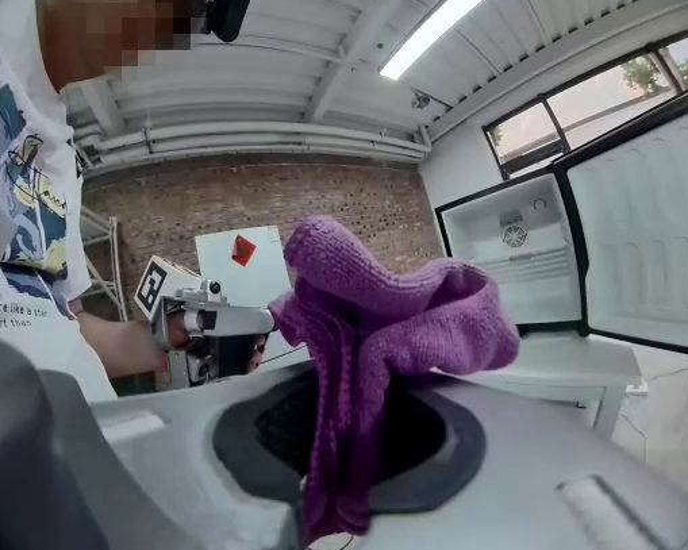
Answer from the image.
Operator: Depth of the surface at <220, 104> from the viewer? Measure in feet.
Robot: 4.4
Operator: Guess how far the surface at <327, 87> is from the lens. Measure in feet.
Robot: 4.4
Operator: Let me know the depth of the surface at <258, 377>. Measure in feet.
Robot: 0.3
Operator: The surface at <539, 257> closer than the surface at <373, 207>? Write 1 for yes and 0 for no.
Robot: 1
